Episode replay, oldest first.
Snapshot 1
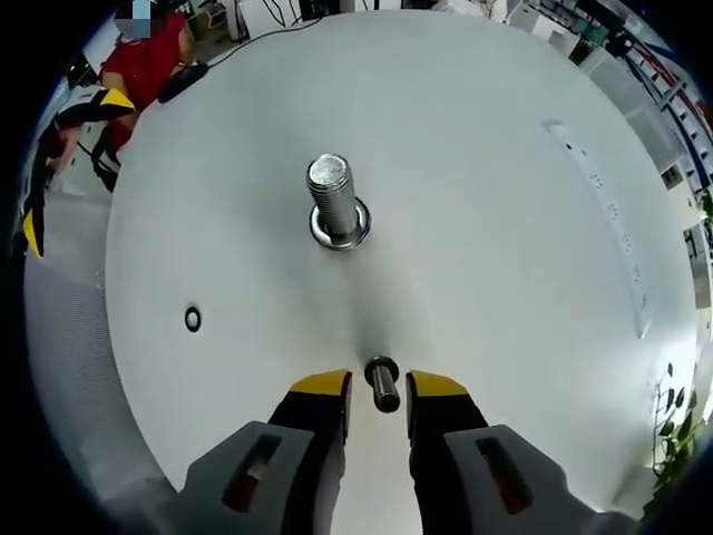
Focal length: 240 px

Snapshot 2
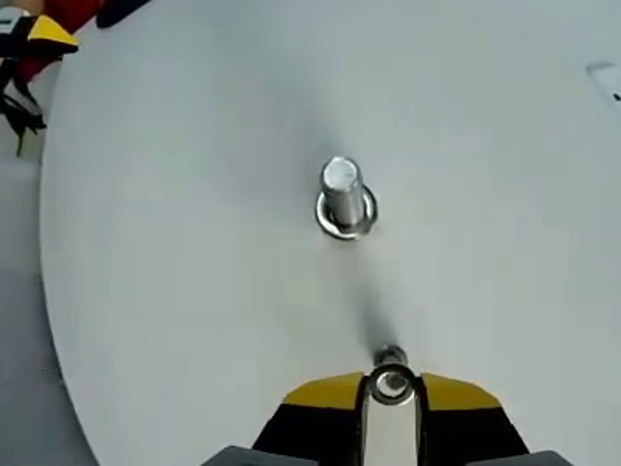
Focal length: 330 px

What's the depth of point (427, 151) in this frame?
211 millimeters
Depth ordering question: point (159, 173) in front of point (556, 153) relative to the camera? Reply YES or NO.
NO
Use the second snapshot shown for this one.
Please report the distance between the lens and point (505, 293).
180 millimeters
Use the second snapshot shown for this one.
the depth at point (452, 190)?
202 millimeters
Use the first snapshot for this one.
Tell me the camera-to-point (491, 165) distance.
167 millimeters
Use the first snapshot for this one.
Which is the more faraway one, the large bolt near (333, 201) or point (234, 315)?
Point (234, 315)
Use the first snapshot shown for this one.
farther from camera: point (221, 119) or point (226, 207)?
Point (221, 119)
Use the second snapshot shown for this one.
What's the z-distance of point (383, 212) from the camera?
206 millimeters
